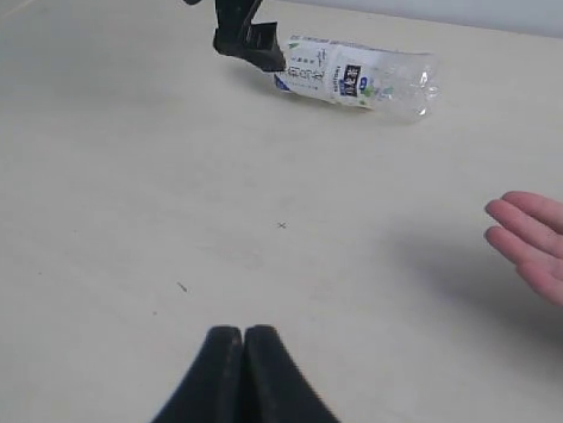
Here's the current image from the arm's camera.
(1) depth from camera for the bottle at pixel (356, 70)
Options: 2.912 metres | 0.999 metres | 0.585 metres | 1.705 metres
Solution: 0.585 metres
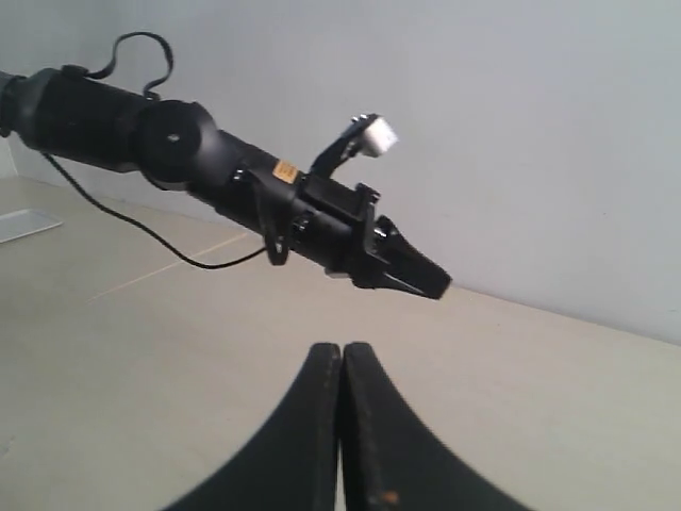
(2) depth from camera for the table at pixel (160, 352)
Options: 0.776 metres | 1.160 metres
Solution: 0.776 metres
